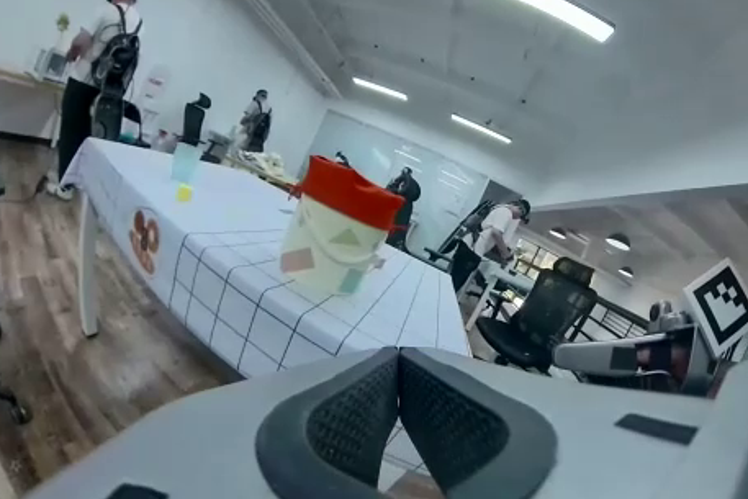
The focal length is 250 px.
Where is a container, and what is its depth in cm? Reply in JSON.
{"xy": [341, 229], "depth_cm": 39.6}
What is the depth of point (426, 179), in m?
5.606
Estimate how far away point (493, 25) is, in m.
2.833
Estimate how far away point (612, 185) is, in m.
2.575
